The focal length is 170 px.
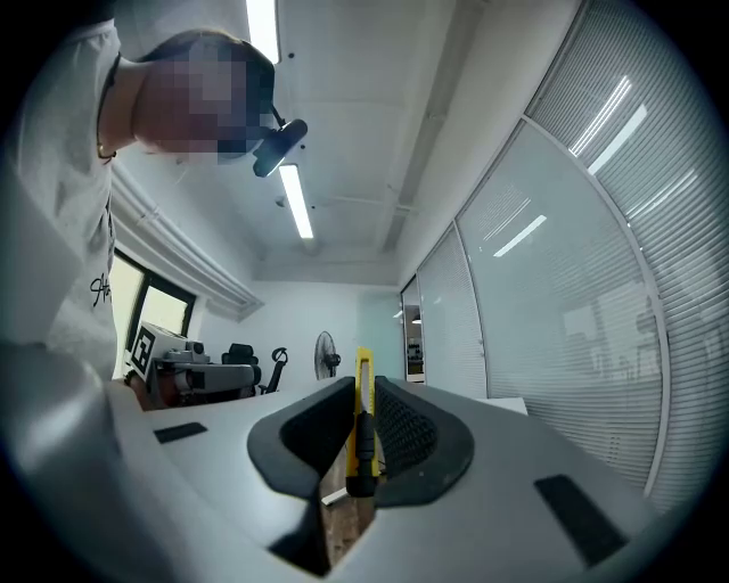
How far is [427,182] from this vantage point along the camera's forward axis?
6.729 feet

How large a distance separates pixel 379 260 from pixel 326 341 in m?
2.118

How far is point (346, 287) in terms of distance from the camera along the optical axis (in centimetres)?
325.1

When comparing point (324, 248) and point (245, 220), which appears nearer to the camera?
point (245, 220)

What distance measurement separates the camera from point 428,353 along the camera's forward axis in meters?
2.009

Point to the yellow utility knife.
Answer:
(363, 399)

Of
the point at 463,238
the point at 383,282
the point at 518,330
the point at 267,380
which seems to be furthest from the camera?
the point at 383,282

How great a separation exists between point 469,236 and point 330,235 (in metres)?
2.592

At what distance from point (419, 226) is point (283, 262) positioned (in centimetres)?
271.2

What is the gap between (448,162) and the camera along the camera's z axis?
1519mm

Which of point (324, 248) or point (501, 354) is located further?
point (324, 248)

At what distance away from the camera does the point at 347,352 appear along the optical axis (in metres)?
2.822

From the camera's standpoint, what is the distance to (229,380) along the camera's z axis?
0.459ft

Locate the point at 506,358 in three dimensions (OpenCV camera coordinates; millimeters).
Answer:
(892, 425, 902)

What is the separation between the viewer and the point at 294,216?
2044mm

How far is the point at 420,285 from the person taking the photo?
2.388m

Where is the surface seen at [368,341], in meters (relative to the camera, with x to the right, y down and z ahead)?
(-0.004, 0.844, 2.929)

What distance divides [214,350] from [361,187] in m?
3.398
